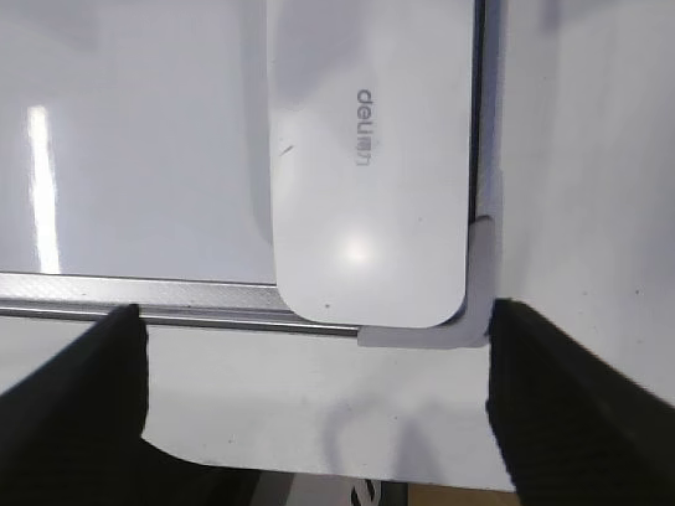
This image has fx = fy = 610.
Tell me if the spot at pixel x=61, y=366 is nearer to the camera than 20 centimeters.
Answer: Yes
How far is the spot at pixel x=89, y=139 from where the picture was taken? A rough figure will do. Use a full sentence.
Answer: From where the picture was taken, the spot at pixel x=89, y=139 is about 24 centimeters away.
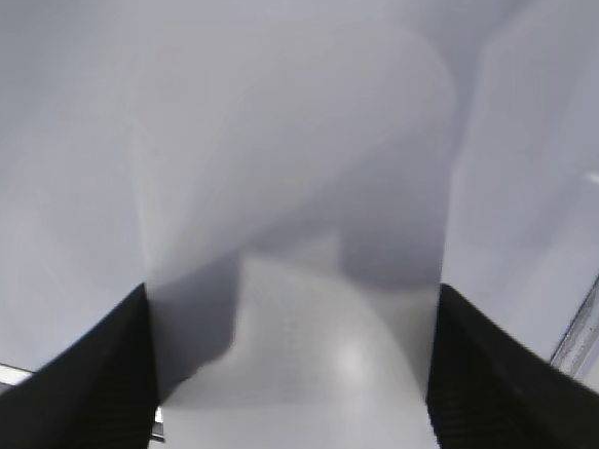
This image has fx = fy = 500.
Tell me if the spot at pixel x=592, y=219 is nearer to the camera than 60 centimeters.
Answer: Yes
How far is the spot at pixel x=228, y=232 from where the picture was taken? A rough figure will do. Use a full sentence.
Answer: From where the picture was taken, the spot at pixel x=228, y=232 is about 10 centimeters away.
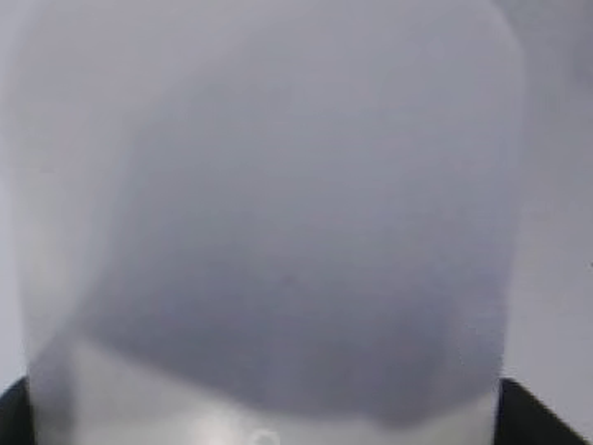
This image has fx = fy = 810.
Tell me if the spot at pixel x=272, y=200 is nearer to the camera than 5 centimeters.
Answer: No
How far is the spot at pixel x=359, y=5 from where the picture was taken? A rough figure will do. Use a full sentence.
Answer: From where the picture was taken, the spot at pixel x=359, y=5 is about 9 centimeters away.
